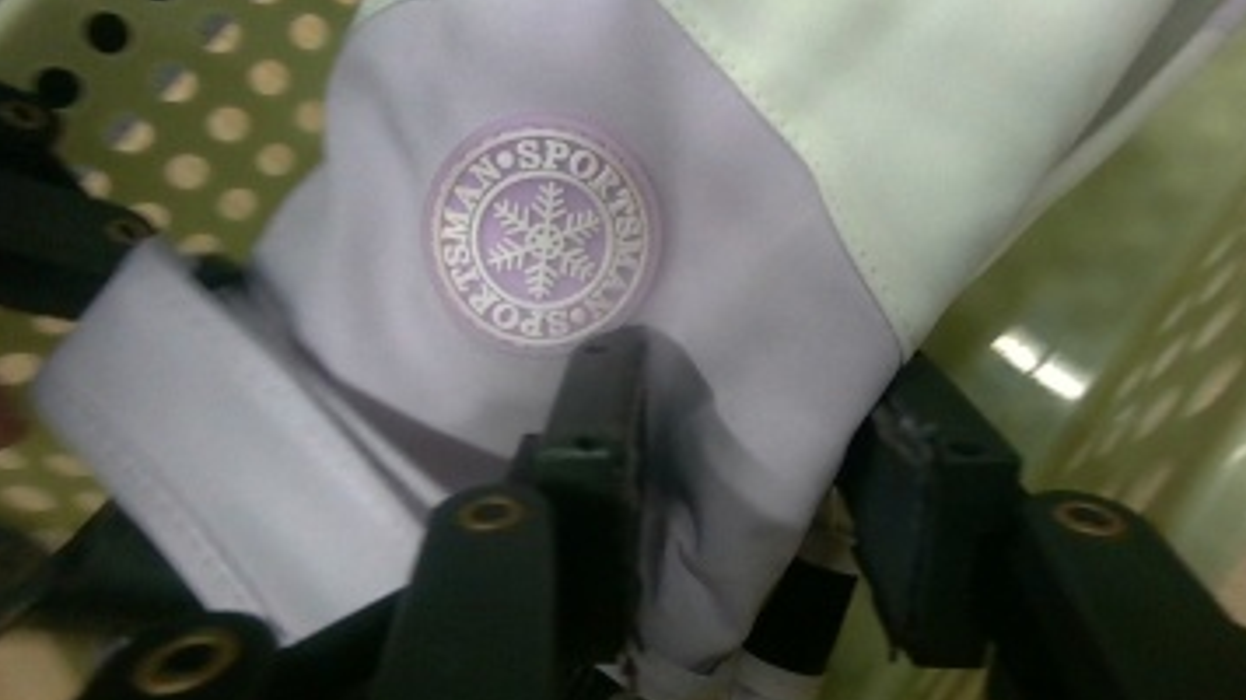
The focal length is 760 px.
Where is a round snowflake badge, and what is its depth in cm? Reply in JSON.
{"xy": [544, 239], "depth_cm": 9.4}
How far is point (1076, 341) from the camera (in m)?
0.154
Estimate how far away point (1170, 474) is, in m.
0.081
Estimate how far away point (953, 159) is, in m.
0.082
